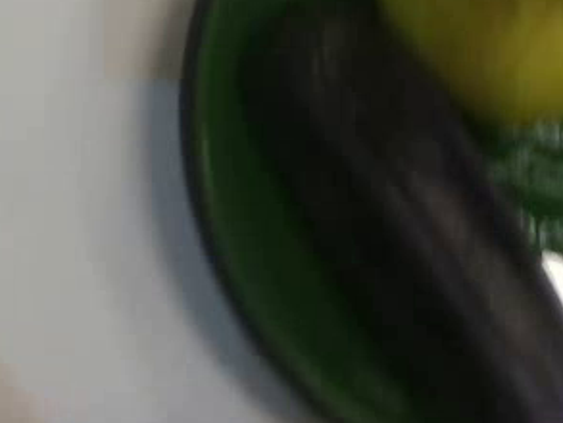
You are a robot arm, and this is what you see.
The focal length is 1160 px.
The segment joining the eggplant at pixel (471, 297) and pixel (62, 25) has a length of 6 inches.
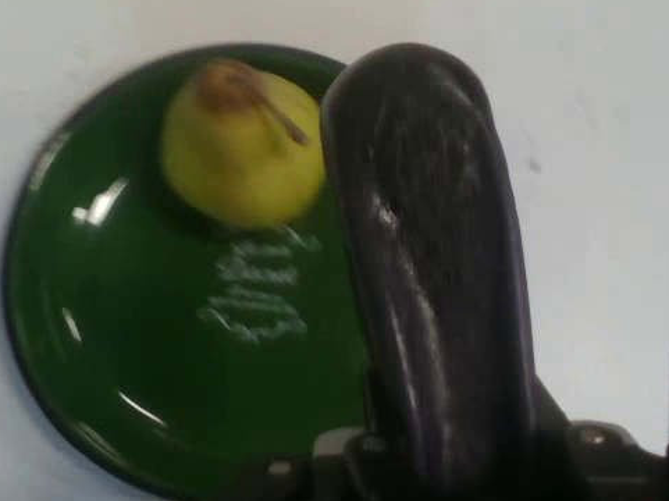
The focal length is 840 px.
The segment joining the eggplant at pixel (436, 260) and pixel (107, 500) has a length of 11 inches.
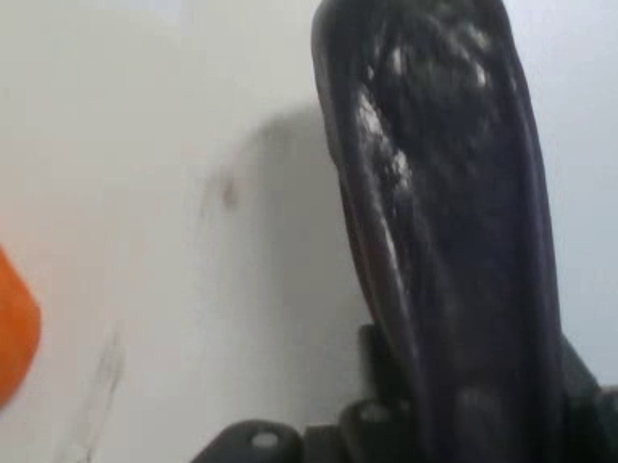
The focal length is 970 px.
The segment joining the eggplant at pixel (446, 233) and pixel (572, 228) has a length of 5 inches.
